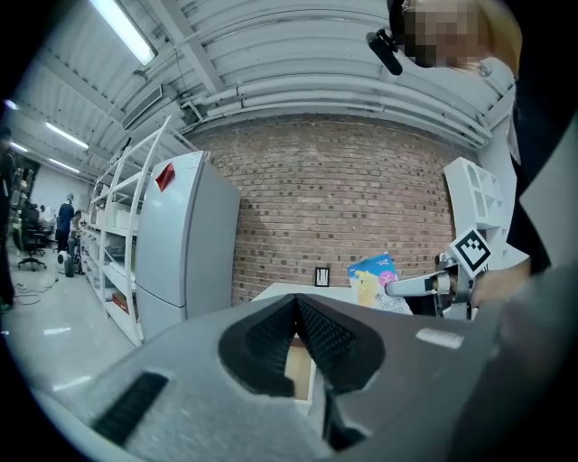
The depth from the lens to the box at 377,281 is 22cm.
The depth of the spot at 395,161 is 108cm.
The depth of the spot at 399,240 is 98cm.
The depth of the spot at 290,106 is 129cm.
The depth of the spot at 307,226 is 110cm.
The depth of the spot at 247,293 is 108cm.
